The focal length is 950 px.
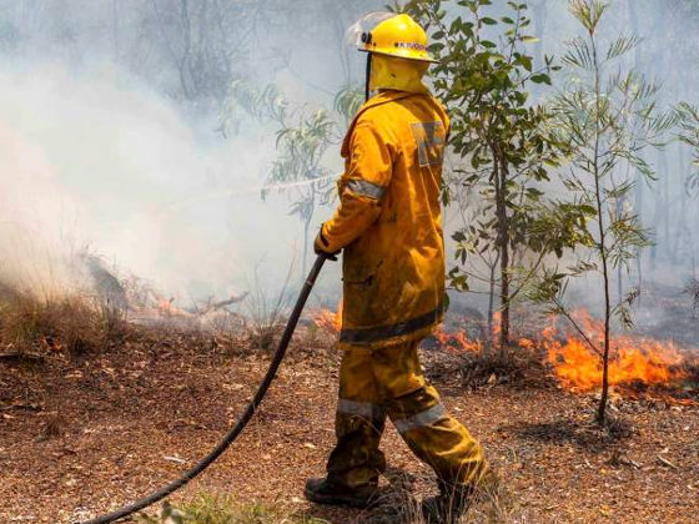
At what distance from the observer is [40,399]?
5503 mm

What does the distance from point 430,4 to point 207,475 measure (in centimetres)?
346

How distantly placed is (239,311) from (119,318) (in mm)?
1958

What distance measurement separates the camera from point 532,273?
549cm

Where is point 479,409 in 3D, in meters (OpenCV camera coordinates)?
(0.79, 0.89, 5.75)

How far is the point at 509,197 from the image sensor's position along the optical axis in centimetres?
672

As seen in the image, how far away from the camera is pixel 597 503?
4.30 metres

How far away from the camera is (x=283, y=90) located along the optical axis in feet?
44.6

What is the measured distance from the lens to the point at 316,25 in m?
14.5

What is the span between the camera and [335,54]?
566 inches

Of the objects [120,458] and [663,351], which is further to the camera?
[663,351]

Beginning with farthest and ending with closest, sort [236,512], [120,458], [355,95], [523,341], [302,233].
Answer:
[302,233] → [355,95] → [523,341] → [120,458] → [236,512]

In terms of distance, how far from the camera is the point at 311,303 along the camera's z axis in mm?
11456

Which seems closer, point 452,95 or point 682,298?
point 452,95

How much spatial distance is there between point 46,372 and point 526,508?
322 centimetres

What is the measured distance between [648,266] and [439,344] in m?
10.3

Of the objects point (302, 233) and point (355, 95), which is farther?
point (302, 233)

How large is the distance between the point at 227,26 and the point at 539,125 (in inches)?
331

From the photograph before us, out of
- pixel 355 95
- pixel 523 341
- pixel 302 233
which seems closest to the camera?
pixel 523 341

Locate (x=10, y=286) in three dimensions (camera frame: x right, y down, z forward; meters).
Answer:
(-2.64, 0.19, 7.43)

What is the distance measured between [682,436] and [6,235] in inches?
240

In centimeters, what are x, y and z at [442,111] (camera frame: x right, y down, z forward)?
(40, -65, 410)

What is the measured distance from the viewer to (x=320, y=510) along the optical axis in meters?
4.09
